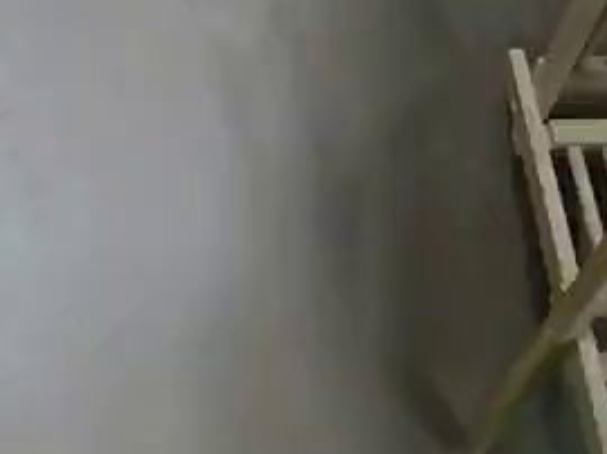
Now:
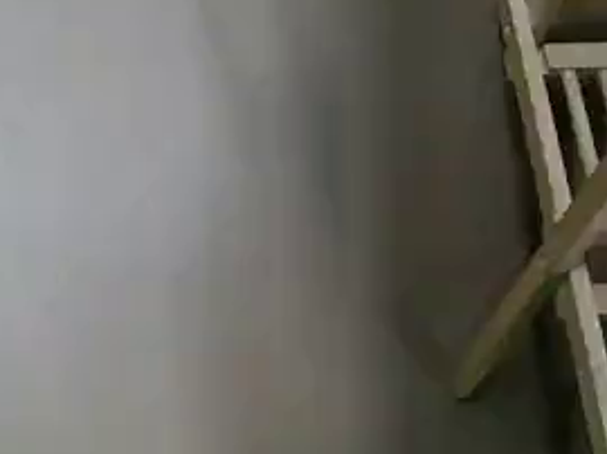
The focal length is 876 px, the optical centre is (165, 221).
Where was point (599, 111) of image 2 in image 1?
[604, 184]
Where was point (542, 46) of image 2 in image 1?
[548, 121]
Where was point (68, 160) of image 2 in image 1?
[90, 224]
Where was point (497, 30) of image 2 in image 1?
[505, 106]
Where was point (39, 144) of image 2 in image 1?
[62, 208]
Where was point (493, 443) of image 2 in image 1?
out of view
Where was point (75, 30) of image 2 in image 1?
[100, 99]
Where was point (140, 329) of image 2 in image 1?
[156, 389]
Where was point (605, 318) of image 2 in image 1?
out of view
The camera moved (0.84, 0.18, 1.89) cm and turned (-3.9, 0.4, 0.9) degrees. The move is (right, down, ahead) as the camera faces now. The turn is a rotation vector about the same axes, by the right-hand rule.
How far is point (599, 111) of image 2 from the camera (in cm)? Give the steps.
In image 1: (604, 184)
Lens distortion: small
Corrected for the turn = (604, 184) rotated by (3.9, -0.4, -0.9) degrees = (598, 117)
Disparity in y = 117 - 111 = 6 px, too small to triangulate
Depth ≈ 53.0 cm
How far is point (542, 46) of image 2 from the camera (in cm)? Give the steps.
In image 1: (548, 121)
Lens distortion: small
Corrected for the turn = (548, 121) rotated by (3.9, -0.4, -0.9) degrees = (543, 54)
Disparity in y = 54 - 46 = 8 px, too small to triangulate
Depth ≈ 52.9 cm
